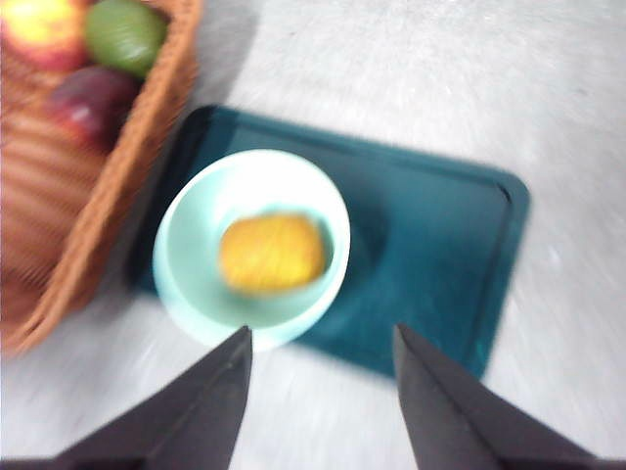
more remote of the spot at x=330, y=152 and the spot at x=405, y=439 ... The spot at x=330, y=152
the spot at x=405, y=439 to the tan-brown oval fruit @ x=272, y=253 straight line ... 14.5 cm
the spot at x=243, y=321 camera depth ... 27.1 cm
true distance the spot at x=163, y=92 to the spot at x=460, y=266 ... 23.2 cm
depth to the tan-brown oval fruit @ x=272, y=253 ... 27.2 cm
